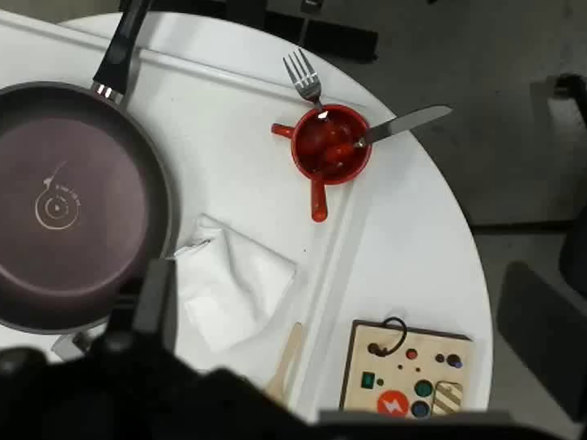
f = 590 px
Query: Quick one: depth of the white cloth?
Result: I'd say 72 centimetres.
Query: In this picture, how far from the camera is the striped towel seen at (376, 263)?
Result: I can't answer that: there isn't a striped towel in the photo.
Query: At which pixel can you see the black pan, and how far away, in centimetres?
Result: (57, 205), 76 centimetres
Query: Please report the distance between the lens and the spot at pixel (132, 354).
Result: The camera is 11 centimetres from the spot at pixel (132, 354).
